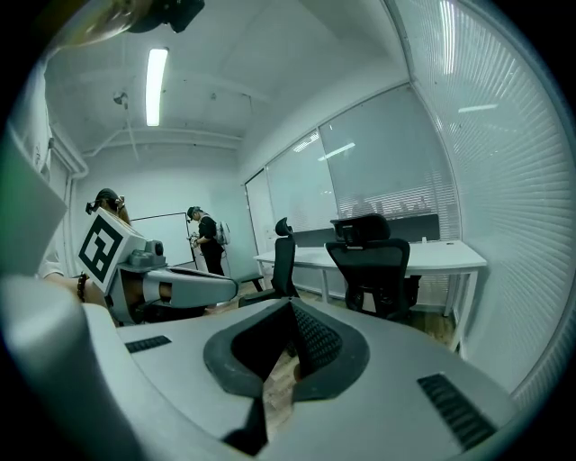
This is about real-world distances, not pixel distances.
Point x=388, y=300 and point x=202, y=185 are 3.52 m apart.
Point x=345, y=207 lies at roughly 1.53 m from the camera.
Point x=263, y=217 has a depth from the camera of 2.78 m.
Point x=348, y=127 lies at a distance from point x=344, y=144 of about 0.22 m.
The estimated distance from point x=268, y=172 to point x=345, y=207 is 1.58 m.
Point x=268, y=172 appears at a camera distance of 2.39 m.
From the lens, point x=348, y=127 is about 1.28 m away.
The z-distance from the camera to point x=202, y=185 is 2.61 m.
